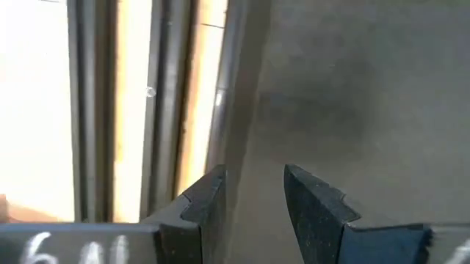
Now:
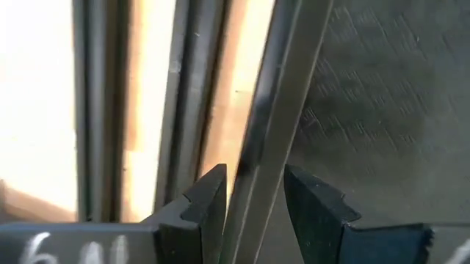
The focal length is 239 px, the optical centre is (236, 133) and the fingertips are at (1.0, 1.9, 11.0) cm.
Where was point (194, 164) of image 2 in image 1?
[171, 173]
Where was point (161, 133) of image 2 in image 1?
[143, 143]
